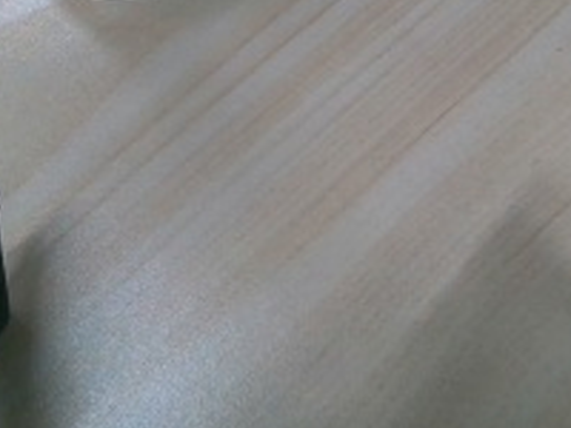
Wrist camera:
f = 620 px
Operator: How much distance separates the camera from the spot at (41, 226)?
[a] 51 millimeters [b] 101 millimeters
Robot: [b]
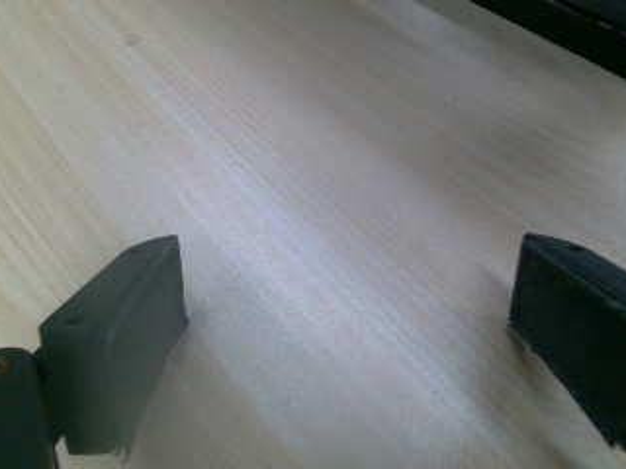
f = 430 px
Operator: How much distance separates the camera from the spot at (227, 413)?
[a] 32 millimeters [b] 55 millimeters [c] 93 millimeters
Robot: [c]
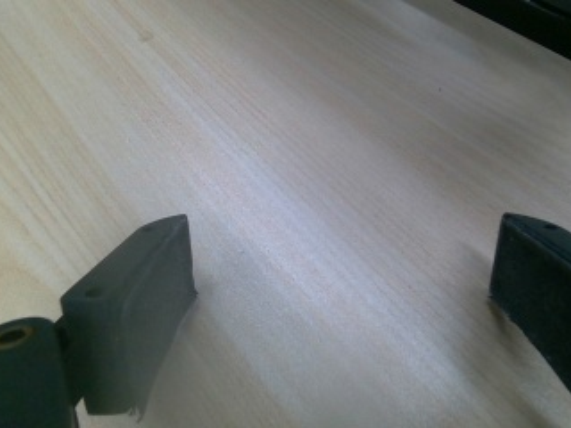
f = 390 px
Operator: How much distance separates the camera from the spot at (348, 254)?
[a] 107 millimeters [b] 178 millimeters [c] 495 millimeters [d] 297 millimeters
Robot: [a]
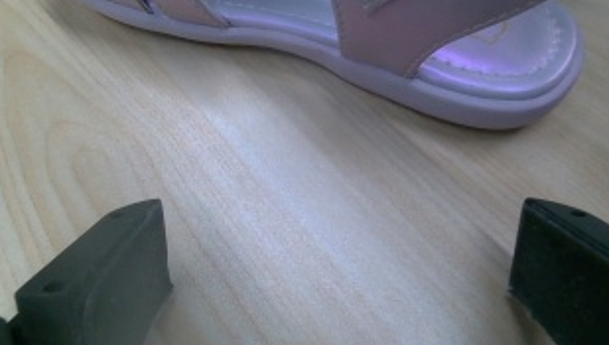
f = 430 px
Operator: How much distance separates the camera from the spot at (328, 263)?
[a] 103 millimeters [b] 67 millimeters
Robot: [a]
